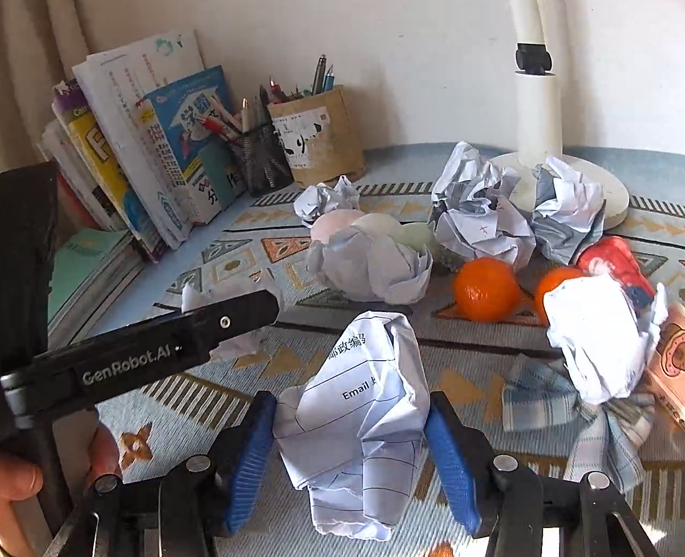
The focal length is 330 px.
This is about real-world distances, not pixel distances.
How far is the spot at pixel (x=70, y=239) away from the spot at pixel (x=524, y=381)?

About 63.2 centimetres.

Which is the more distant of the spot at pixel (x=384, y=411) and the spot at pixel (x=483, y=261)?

The spot at pixel (x=483, y=261).

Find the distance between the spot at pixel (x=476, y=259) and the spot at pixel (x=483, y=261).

About 0.5 centimetres.

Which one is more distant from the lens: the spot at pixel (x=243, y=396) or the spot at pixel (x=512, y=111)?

The spot at pixel (x=512, y=111).

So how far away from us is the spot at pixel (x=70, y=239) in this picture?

About 41.9 centimetres.

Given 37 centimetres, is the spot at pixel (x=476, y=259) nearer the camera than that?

Yes.

